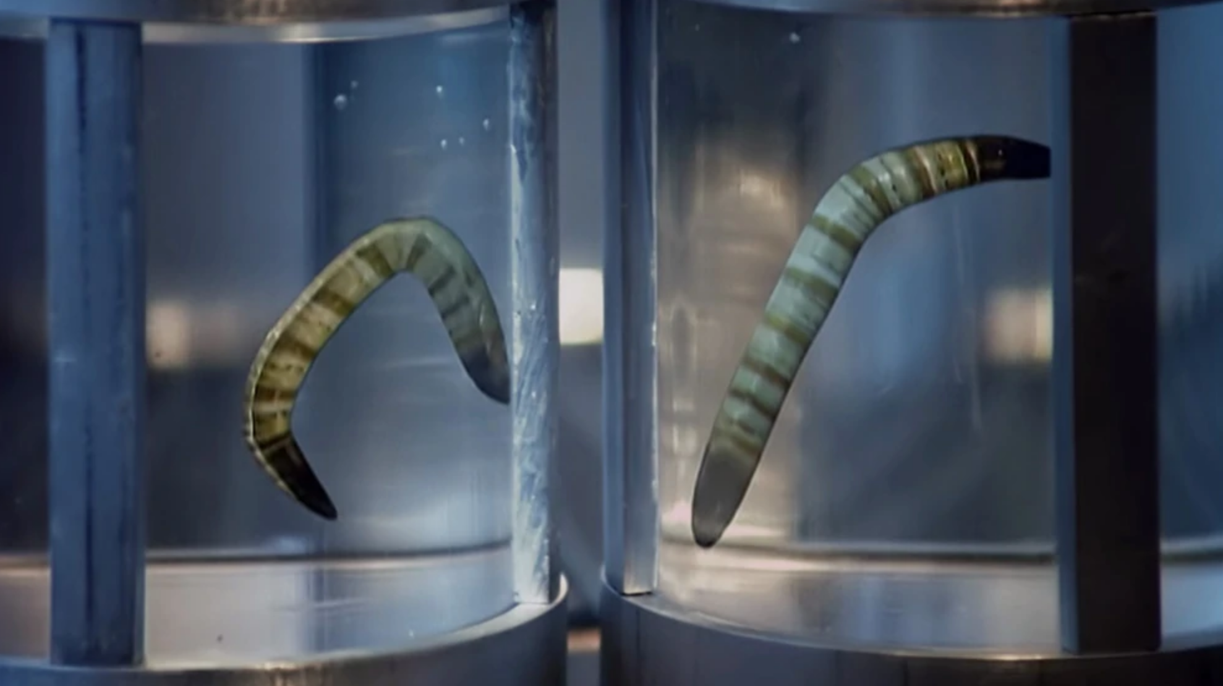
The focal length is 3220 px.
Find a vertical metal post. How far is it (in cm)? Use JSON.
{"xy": [96, 339], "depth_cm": 101.0}
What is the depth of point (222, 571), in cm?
116.4
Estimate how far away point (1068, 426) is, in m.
1.021
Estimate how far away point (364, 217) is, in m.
1.126
